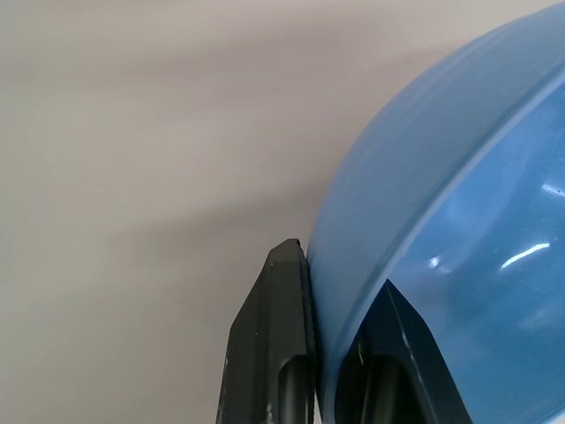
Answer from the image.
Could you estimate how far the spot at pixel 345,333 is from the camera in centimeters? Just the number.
6.1
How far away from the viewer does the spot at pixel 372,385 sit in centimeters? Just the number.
5.8
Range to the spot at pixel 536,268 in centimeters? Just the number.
14.1
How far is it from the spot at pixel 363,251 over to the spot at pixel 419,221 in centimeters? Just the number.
1.1
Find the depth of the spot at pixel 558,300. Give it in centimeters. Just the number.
14.1
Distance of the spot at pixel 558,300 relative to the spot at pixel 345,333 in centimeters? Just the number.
13.2
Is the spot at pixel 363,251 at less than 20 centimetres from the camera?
yes
